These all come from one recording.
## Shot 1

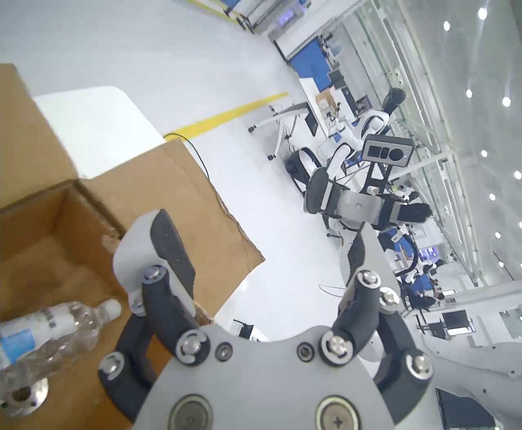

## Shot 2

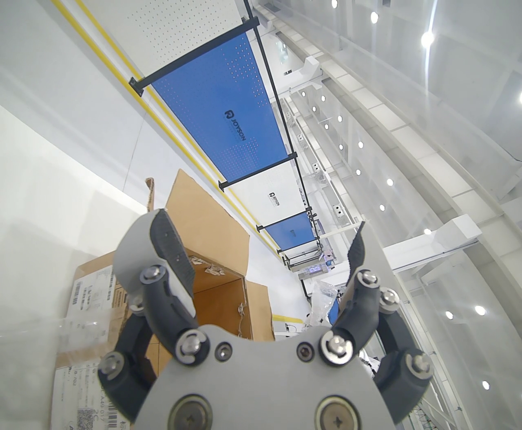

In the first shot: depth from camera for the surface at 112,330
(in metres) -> 0.29
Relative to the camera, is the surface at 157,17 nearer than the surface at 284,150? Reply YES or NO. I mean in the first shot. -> YES.
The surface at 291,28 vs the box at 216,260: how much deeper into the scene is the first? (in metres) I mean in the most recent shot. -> 8.16
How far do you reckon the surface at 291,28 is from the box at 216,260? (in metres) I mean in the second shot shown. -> 12.02
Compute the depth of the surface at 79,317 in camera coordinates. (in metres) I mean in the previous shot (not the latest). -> 0.24
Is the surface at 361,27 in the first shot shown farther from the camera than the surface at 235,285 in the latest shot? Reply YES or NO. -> YES.
